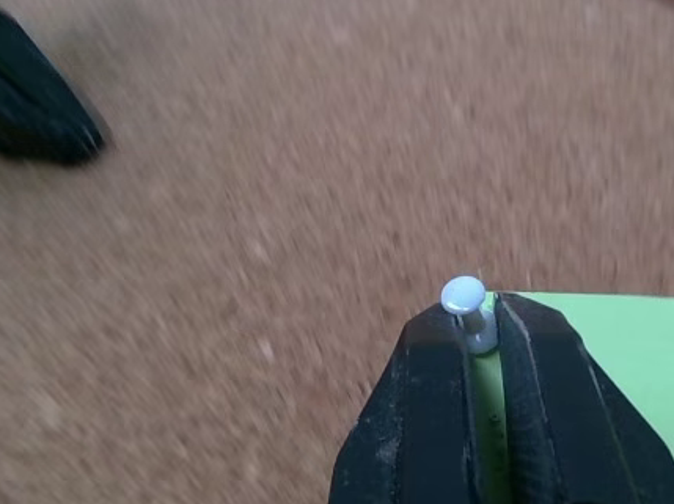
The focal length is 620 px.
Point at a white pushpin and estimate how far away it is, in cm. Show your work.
Pixel: (462, 297)
Edges: (454, 278), (490, 351)
Size in pixels = sqrt((490 - 454)**2 + (351 - 278)**2) = 81 px
Real size ~ 1.3 cm
Distance = focal length * real size / size in pixels = 620 * 1.3 / 81 = 10.0 cm
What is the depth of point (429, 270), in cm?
12.6
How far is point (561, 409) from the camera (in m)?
0.07
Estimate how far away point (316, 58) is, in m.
0.18
